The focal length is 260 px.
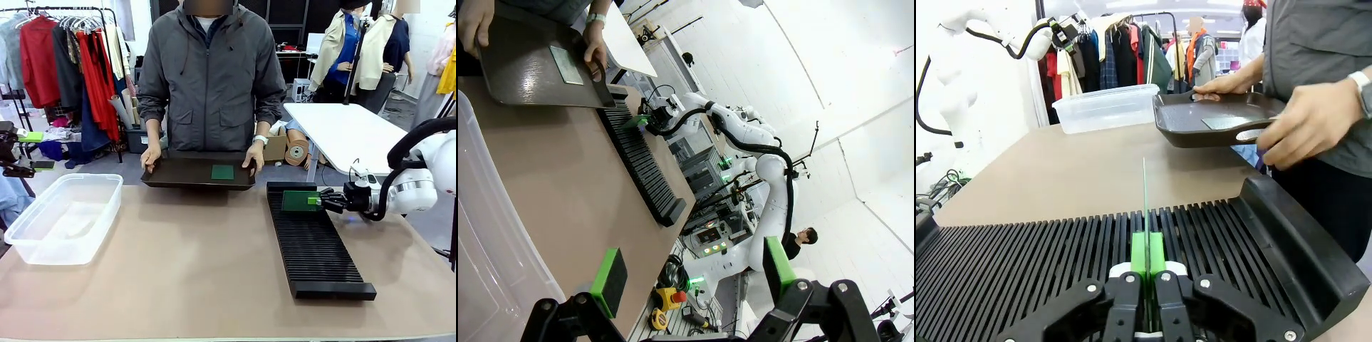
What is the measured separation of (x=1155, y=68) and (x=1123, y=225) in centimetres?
173.5

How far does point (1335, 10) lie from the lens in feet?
0.86

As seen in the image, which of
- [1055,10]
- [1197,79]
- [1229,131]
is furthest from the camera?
[1055,10]

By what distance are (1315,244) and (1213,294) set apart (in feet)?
0.39

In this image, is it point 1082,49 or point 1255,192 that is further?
point 1082,49

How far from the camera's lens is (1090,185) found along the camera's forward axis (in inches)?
15.53

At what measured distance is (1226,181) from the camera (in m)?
0.36

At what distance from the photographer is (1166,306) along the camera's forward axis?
9.4 cm

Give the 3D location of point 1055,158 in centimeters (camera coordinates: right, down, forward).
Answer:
(-19.7, -3.9, 54.9)

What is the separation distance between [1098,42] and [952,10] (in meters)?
1.31

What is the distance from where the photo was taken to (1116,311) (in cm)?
9.2

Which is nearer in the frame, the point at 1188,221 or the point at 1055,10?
the point at 1188,221

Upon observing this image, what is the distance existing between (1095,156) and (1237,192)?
31.2 centimetres

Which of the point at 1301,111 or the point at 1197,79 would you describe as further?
the point at 1197,79

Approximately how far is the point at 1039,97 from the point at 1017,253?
2.10 meters

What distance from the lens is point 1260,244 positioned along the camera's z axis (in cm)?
21.1

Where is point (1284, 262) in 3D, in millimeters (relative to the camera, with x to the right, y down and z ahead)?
(116, 70, 182)

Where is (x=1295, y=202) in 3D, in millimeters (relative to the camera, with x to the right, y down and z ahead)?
(146, 24, 218)

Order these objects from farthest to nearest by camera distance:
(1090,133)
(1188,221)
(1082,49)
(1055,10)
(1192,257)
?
(1055,10) > (1082,49) > (1090,133) > (1188,221) > (1192,257)

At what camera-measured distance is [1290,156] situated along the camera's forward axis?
0.922 feet

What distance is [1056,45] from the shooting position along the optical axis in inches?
31.18

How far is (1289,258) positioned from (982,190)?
19.88 inches

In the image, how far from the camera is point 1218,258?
8.09 inches
